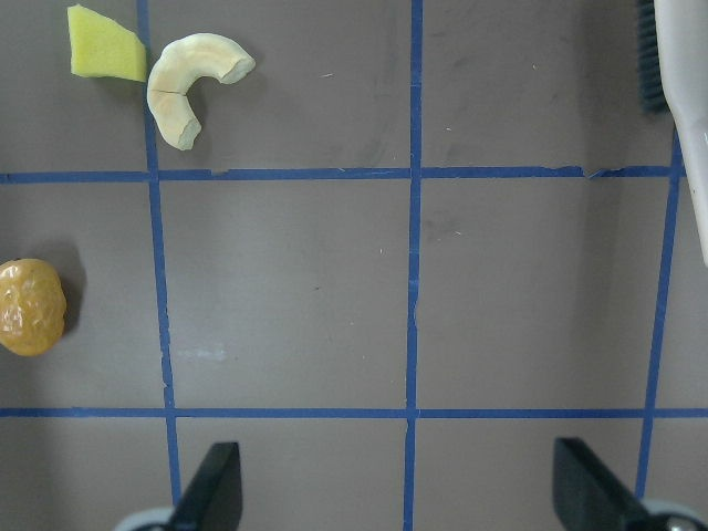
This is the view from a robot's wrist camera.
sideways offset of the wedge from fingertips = left: 22.9 cm
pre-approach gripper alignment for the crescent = left: 16.0 cm, then up: 19.2 cm
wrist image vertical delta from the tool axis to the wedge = up: 21.7 cm
